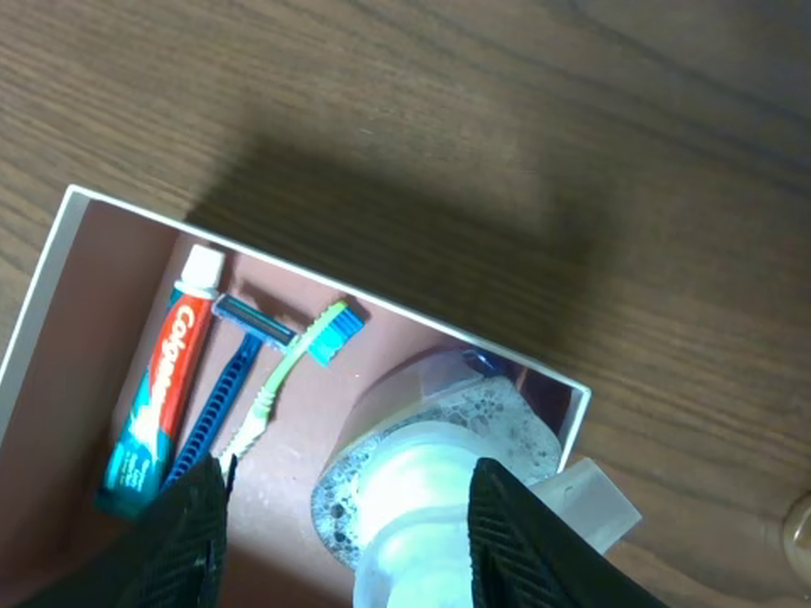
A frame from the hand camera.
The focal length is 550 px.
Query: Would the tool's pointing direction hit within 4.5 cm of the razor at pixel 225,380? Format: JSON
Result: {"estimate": false}
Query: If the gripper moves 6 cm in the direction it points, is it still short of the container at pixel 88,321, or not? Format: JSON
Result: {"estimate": true}
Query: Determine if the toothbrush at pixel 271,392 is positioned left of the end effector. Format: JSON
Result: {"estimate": true}
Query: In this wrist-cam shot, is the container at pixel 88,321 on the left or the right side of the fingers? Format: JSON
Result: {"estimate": "left"}
